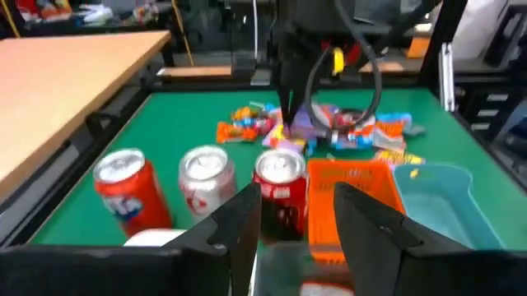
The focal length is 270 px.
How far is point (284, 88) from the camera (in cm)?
36.9
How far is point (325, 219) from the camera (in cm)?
37.3
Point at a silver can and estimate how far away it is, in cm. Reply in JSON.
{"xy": [207, 180], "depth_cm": 28.3}
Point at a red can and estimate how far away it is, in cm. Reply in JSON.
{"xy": [127, 185], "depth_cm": 28.8}
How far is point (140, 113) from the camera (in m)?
0.635
